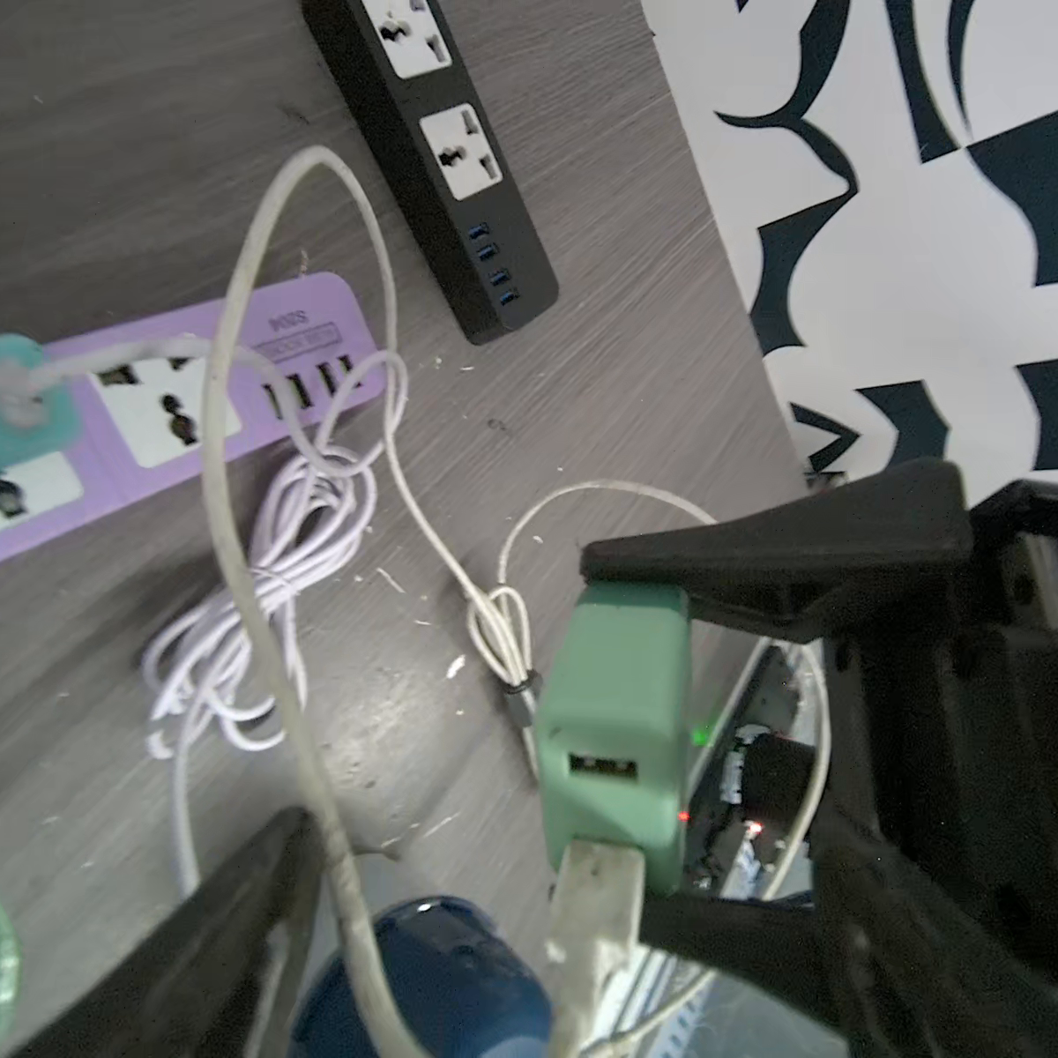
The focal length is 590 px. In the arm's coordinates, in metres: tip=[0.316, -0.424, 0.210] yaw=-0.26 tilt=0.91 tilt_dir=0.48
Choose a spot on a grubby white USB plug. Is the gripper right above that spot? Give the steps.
Grubby white USB plug: at (593, 892)
Where the gripper would land: (552, 843)
Offset right in the picture: about 0.001 m
Offset up in the picture: about -0.005 m
Picture right, in the arm's axes = (cos(yaw), sin(yaw)) = (cos(-0.26), sin(-0.26)) = (0.966, -0.257)
Picture up, in the arm's axes = (-sin(yaw), cos(yaw)) = (0.257, 0.966)
Move = offset right * picture right + offset up * picture up = 0.001 * (0.966, -0.257) + (-0.005) * (0.257, 0.966) = (0.000, -0.005) m
New position = tip + move = (0.316, -0.424) + (0.000, -0.005) = (0.316, -0.429) m
Distance to move = sqrt(0.000^2 + (-0.005)^2) = 0.005 m
Lined up (within 0.02 m)? 0.005 < 0.02, so yes
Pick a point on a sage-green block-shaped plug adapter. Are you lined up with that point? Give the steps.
Sage-green block-shaped plug adapter: at (605, 660)
Where the gripper would land: (552, 843)
Offset right in the picture: about 0.007 m
Offset up in the picture: about 0.027 m
Picture right, in the arm's axes = (cos(yaw), sin(yaw)) = (cos(-0.26), sin(-0.26)) = (0.966, -0.257)
Picture up, in the arm's axes = (-sin(yaw), cos(yaw)) = (0.257, 0.966)
Move = offset right * picture right + offset up * picture up = 0.007 * (0.966, -0.257) + 0.027 * (0.257, 0.966) = (0.014, 0.024) m
New position = tip + move = (0.316, -0.424) + (0.014, 0.024) = (0.330, -0.400) m
Distance to move = sqrt(0.014^2 + 0.024^2) = 0.028 m
Lined up (within 0.02 m)? 0.028 >= 0.02, so no
